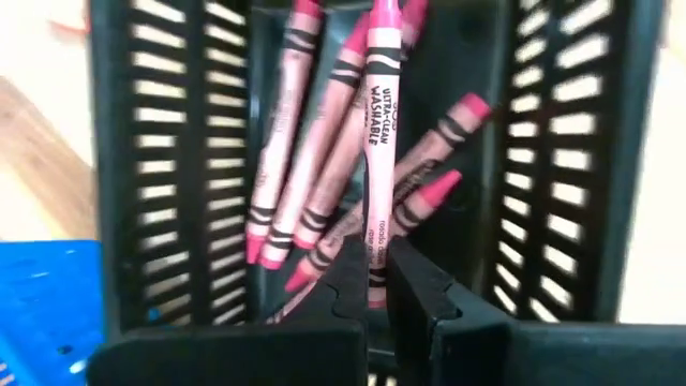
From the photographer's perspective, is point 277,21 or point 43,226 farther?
point 43,226

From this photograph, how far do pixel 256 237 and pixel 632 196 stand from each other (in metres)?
0.108

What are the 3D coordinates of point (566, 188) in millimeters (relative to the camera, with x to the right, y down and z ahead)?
(45, -1, 71)

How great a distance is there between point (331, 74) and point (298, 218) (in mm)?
50

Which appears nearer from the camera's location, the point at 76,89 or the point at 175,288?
the point at 175,288

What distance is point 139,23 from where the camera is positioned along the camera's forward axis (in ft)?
0.285

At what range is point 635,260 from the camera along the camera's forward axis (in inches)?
4.10

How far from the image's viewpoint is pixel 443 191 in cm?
10.9

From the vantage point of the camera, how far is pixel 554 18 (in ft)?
0.255

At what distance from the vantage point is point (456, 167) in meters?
0.112

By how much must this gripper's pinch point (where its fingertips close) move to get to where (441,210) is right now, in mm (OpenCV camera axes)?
(20, -13, 6)

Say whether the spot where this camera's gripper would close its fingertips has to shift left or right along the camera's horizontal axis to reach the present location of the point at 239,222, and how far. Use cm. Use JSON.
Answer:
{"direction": "left", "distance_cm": 5.0}

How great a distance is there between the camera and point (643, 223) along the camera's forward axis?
0.336 feet

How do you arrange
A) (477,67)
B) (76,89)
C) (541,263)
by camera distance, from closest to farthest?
1. (541,263)
2. (477,67)
3. (76,89)

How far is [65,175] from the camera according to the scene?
0.158 metres

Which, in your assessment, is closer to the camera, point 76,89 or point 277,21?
point 277,21

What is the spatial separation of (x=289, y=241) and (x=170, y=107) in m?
0.057

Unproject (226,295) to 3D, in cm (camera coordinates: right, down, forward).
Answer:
(-4.2, 3.5, 11.9)

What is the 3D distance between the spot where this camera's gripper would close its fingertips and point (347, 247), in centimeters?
1.9

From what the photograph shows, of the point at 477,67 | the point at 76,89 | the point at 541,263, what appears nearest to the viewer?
the point at 541,263

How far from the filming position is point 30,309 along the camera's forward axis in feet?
0.357

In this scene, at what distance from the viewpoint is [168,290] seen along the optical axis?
9.8cm

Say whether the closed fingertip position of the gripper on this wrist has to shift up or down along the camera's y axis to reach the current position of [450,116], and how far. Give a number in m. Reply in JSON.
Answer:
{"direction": "up", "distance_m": 0.042}

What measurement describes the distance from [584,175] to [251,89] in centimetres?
10.5

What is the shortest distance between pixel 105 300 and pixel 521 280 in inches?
4.07

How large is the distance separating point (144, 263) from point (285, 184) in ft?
0.171

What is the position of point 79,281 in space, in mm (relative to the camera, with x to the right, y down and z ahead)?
(-103, 34, 131)
